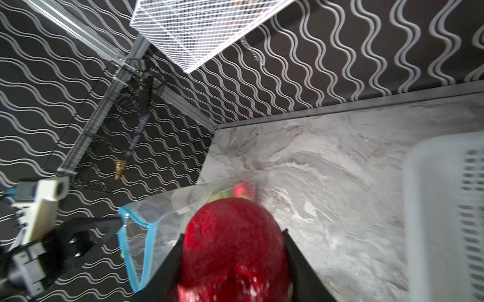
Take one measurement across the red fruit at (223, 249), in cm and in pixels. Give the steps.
Physical span ≈ 4.4 cm
Edges: (183, 249), (284, 249)
Span in the image = 284 - 183 = 101 px
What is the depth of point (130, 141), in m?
0.607
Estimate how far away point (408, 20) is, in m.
0.254
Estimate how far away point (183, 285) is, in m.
0.067
